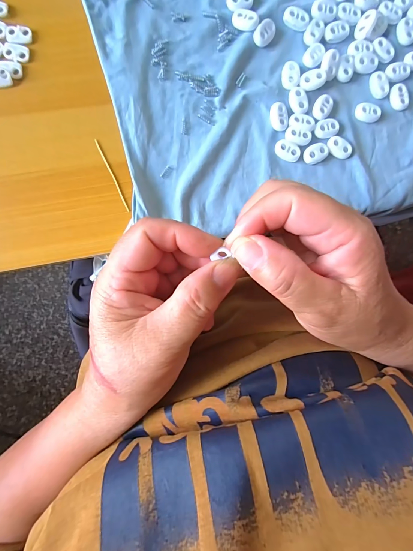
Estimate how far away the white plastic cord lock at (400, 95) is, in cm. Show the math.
Opposite edges: (399, 83), (399, 111)
True size: about 2.5 cm
Apparent size = 111 - 83 = 28 px
Focal length: about 270 px
Distance = focal length * true size / apparent size = 270 * 2.5 / 28 = 24.1 cm
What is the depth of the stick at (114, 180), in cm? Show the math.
Opposite edges: (95, 139), (130, 212)
True size: about 6.5 cm
Apparent size = sqrt((130 - 95)^2 + (212 - 139)^2) = 81 px
Distance = focal length * true size / apparent size = 270 * 6.5 / 81 = 21.7 cm
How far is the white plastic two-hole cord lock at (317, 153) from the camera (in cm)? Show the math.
Opposite edges: (303, 153), (328, 153)
True size: about 2.2 cm
Apparent size = 328 - 303 = 25 px
Distance = focal length * true size / apparent size = 270 * 2.2 / 25 = 23.8 cm
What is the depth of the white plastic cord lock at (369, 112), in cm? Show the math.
Opposite edges: (354, 112), (381, 112)
True size: about 2.4 cm
Apparent size = 381 - 354 = 27 px
Distance = focal length * true size / apparent size = 270 * 2.4 / 27 = 24.0 cm
